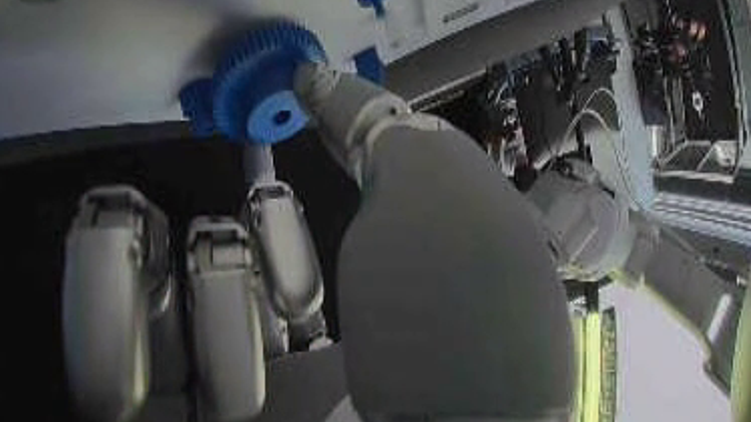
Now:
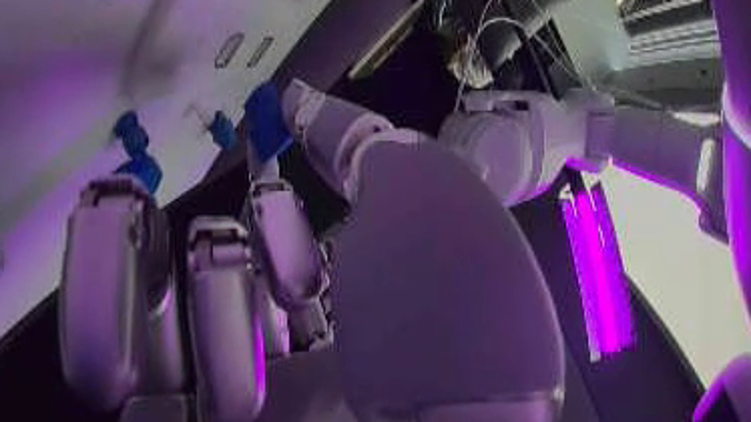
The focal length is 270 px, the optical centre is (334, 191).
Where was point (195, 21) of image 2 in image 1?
out of view
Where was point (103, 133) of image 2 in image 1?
out of view
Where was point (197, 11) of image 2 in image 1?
out of view
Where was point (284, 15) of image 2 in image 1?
out of view
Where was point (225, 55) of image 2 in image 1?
out of view
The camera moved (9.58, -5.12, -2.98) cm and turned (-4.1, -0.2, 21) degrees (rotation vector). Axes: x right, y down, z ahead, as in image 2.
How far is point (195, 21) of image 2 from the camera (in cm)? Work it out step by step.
Match in image 1: out of view, so can't triangulate
Depth ~ 10.7 cm
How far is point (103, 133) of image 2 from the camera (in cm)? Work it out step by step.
Match in image 1: out of view, so can't triangulate
Depth ~ 10.5 cm
